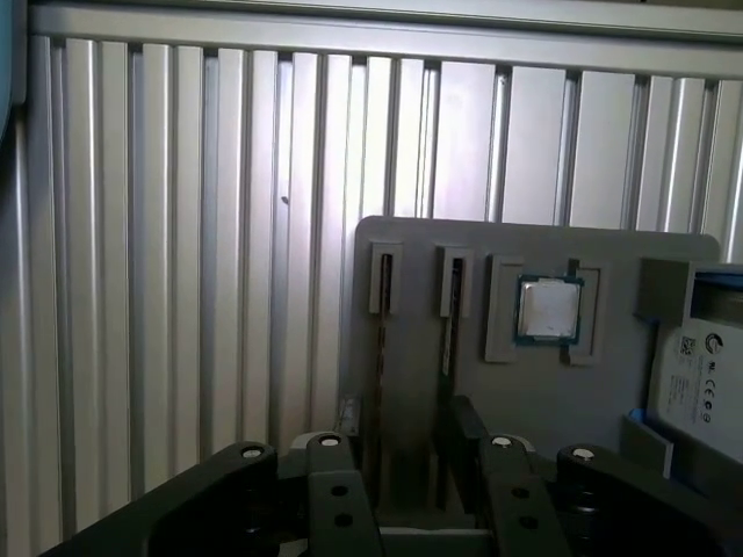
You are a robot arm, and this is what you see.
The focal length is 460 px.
Based on this photo, what's the distance between the grey parts holder seen at (x=555, y=395) and the square processor seen at (x=548, y=318)?
5.0 centimeters.
open gripper how much for the square processor?
3.3 centimeters.
What's the camera depth reading for the square processor?
24.6 centimeters.
